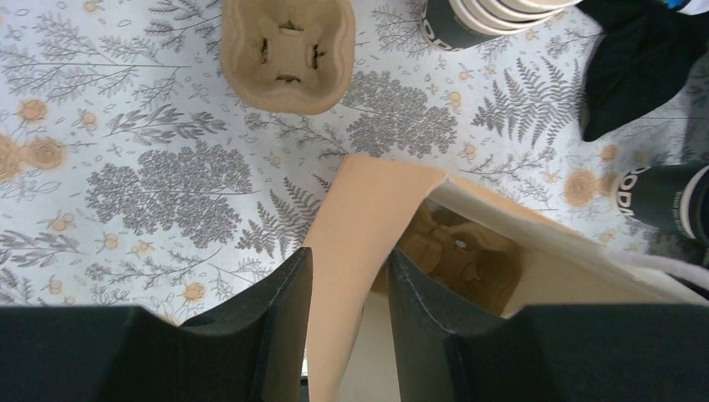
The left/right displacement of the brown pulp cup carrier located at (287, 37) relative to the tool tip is 6.0 centimetres left.
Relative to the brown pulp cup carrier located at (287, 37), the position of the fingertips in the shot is lower.
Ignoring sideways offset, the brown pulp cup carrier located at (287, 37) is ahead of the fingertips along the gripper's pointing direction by 24.1 centimetres.
